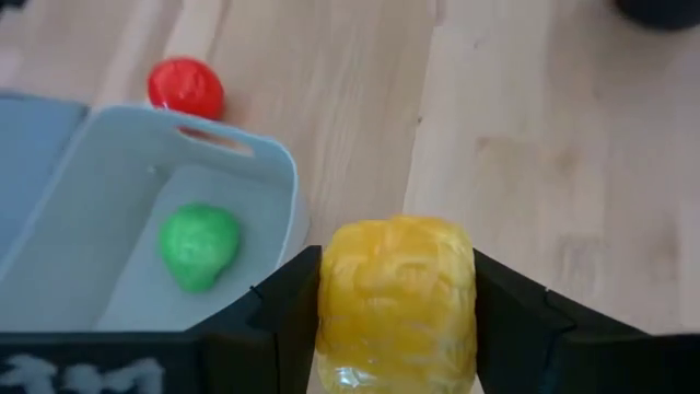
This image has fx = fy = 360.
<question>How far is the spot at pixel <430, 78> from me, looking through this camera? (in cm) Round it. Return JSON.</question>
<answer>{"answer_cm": 29}</answer>
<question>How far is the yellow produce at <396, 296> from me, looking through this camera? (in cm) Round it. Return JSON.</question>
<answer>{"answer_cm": 8}</answer>
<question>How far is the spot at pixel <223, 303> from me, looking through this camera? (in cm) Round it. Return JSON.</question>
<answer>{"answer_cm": 25}</answer>
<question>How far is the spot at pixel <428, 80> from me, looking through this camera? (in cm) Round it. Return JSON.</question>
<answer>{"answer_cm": 29}</answer>
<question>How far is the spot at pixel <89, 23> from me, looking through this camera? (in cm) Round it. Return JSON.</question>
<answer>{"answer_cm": 33}</answer>
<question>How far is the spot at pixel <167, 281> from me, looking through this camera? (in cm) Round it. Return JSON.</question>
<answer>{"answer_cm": 26}</answer>
